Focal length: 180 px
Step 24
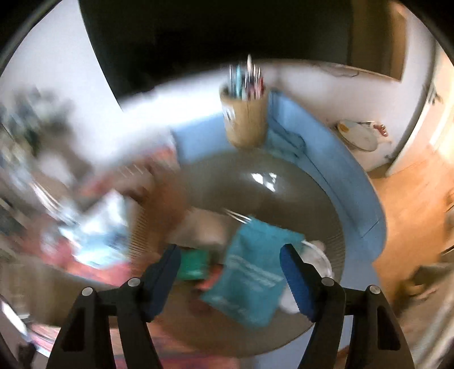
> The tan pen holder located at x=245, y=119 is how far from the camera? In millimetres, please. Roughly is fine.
308
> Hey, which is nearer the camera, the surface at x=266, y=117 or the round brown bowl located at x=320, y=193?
round brown bowl located at x=320, y=193
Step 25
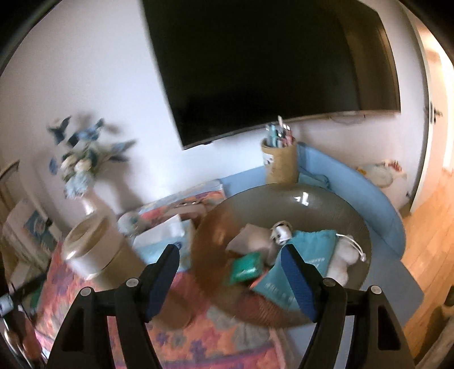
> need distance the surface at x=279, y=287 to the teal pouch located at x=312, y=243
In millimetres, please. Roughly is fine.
83
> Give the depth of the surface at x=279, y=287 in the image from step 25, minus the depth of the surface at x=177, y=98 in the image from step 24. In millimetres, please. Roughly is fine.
-173
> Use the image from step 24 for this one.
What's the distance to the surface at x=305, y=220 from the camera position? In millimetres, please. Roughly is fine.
217
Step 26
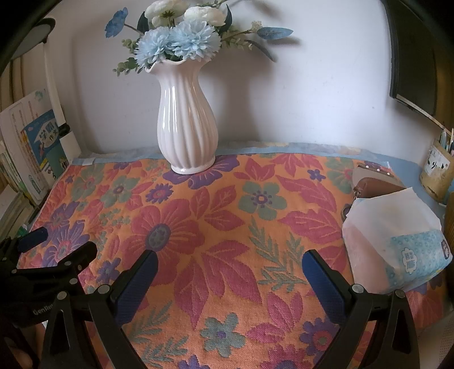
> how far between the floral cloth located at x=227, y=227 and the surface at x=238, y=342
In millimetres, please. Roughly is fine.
115
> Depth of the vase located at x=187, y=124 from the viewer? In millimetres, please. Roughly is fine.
204
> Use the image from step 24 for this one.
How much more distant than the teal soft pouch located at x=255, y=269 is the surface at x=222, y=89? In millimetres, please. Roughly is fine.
103
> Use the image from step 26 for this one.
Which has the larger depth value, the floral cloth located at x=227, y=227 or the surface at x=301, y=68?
surface at x=301, y=68
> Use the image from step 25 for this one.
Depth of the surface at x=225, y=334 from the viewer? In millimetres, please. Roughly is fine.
199
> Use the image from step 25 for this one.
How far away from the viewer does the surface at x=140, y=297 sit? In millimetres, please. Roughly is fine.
62
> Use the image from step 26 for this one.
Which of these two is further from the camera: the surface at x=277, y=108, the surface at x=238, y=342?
surface at x=277, y=108
